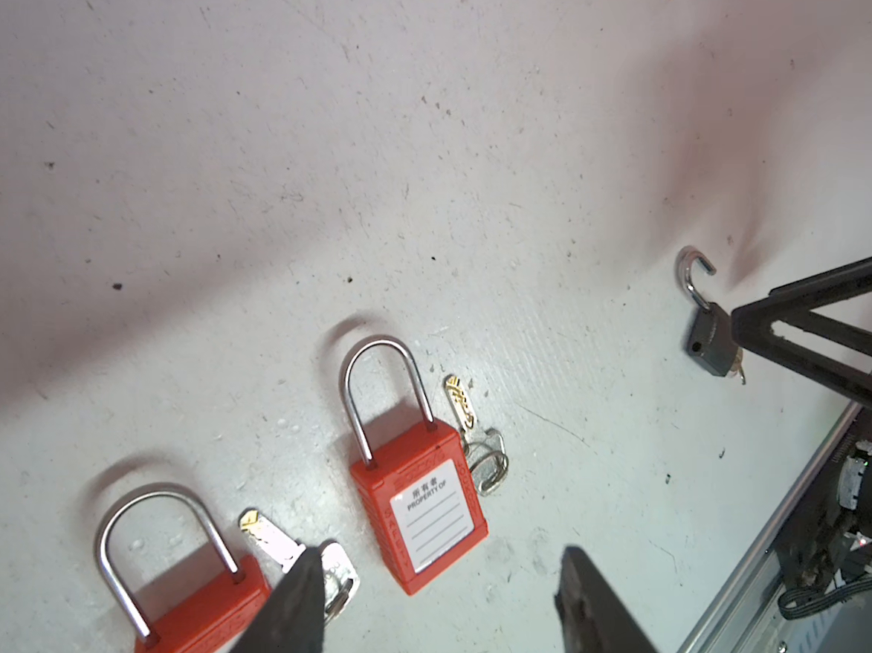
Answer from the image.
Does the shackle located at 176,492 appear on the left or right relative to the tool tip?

Left

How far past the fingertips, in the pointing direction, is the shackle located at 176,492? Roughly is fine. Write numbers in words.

Five centimetres

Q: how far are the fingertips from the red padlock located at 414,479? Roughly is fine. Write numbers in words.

Eight centimetres

